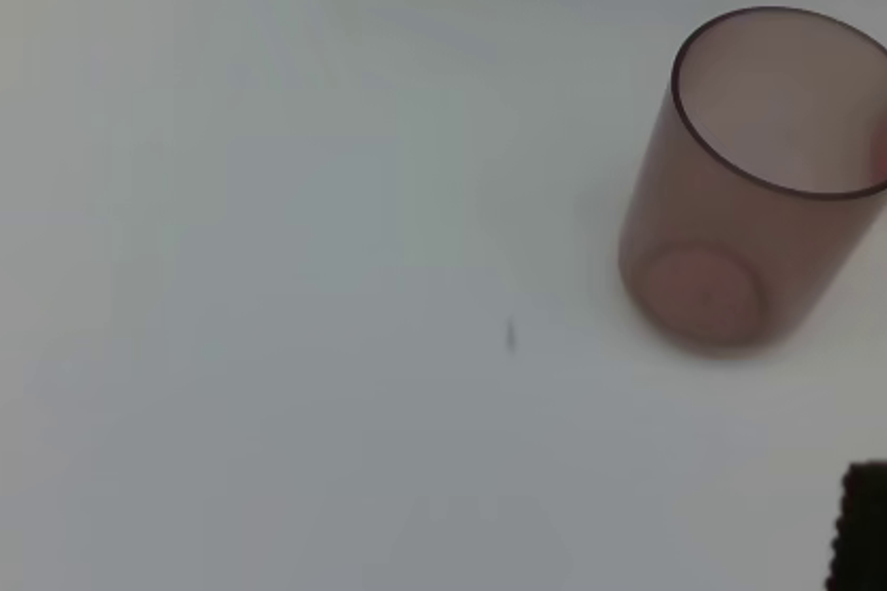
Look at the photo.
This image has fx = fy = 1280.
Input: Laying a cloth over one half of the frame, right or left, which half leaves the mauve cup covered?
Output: right
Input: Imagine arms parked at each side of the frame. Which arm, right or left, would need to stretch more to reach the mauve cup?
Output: left
